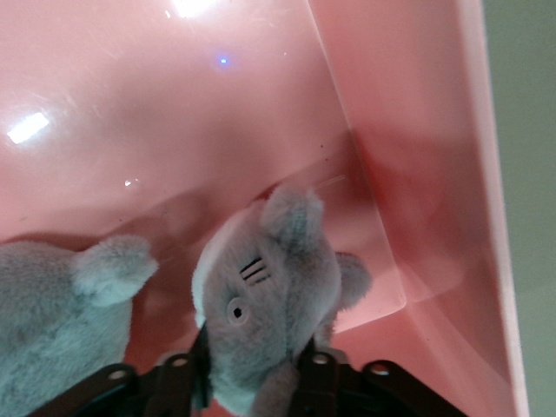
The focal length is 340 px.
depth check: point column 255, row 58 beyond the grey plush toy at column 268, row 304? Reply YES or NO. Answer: YES
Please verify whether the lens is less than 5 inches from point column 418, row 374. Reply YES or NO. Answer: NO
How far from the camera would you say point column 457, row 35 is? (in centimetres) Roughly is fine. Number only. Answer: 11
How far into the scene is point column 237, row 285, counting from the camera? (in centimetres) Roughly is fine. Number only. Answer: 13
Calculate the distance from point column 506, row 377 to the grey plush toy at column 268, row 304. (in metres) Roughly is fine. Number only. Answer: 0.09
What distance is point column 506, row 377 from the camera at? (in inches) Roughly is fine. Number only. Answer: 5
